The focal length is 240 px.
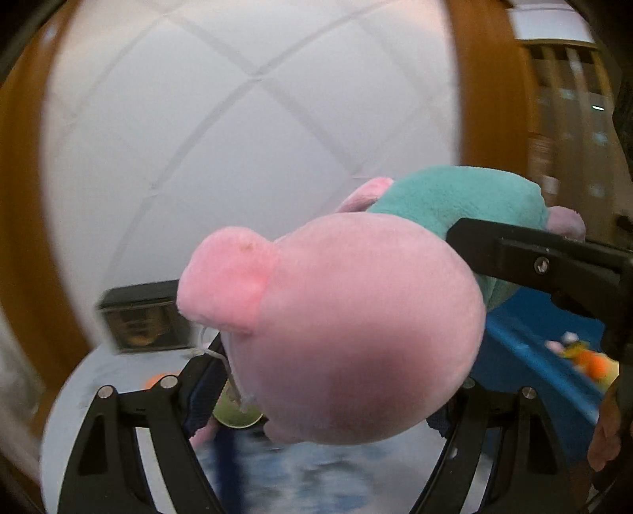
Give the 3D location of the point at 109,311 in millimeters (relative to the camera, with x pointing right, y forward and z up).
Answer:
(-553, 471, -120)

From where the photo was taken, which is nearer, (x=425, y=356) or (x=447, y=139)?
(x=425, y=356)

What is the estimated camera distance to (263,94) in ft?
1.663

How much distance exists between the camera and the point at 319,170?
2.098 ft

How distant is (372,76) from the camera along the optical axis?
0.556m

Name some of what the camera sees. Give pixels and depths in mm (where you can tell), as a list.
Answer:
- snout (230, 277)
- dark box (146, 316): 517 mm

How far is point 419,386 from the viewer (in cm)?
6.2

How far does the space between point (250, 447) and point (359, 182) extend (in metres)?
0.725

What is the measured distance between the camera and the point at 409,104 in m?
0.624

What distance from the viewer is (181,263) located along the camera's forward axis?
615 mm

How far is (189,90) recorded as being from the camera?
0.438 metres

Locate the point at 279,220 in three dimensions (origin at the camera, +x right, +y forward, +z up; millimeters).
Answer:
(-100, 663, 129)

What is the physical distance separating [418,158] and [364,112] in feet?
0.821

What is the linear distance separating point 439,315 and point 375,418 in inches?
1.51

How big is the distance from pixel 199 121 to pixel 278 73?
242 millimetres

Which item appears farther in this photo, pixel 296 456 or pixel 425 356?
pixel 296 456

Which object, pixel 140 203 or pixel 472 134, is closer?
pixel 140 203

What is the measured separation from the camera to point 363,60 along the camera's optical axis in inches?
20.72
